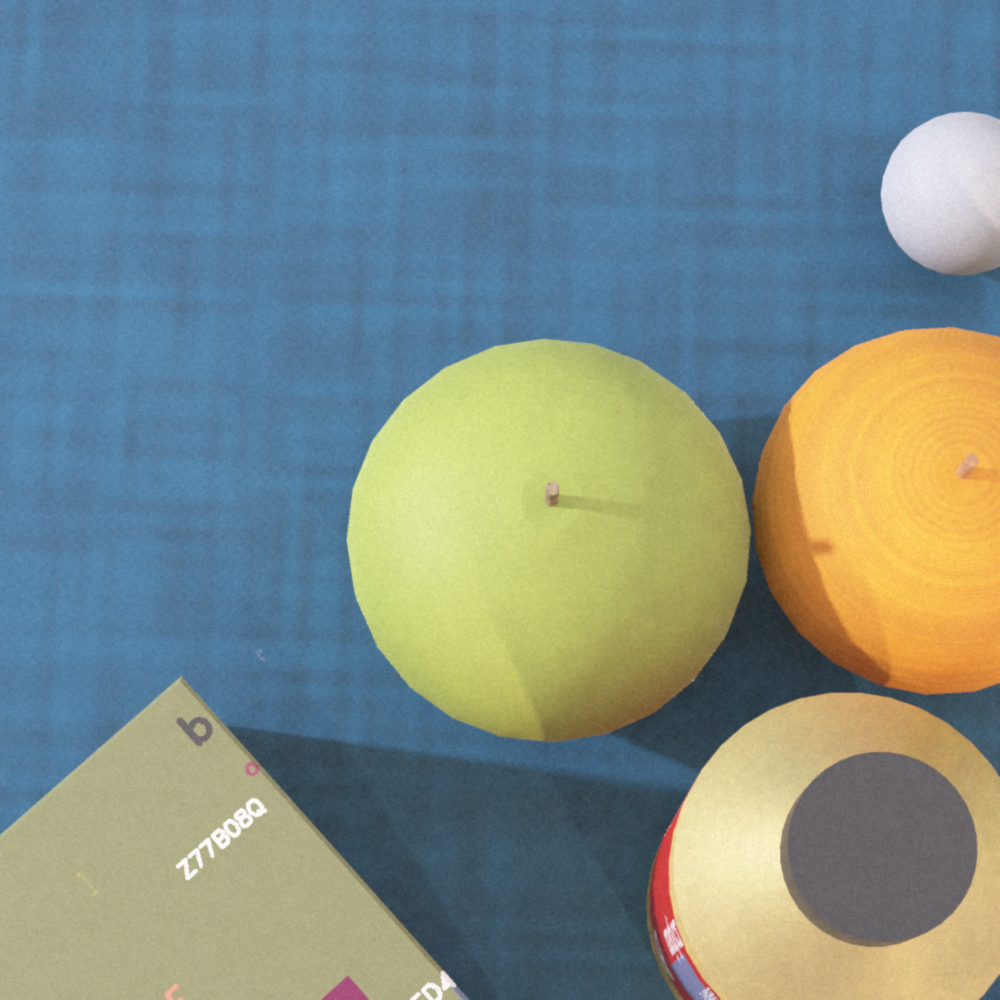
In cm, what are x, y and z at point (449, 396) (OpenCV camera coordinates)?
(-1.0, -2.0, 53.5)

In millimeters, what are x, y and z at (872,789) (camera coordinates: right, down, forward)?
(59, 46, 446)

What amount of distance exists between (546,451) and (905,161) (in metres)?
0.114

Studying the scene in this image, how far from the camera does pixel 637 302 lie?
1.980ft

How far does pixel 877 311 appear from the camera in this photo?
603 millimetres

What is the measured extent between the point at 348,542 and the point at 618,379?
62mm

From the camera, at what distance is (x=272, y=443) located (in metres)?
0.597

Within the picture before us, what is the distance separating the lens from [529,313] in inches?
23.74

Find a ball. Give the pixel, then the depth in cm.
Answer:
(947, 194), 57.5 cm

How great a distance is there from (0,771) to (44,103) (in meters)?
0.146

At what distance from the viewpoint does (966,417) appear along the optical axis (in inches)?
20.87

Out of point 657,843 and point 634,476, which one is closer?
point 634,476

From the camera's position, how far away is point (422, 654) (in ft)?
1.747

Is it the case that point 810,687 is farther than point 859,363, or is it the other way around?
point 810,687

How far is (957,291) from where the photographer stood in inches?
23.77

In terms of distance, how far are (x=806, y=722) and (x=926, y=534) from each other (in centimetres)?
6.0

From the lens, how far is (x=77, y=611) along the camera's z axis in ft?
1.933

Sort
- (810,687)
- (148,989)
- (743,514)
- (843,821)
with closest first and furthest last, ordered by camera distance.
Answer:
1. (843,821)
2. (148,989)
3. (743,514)
4. (810,687)
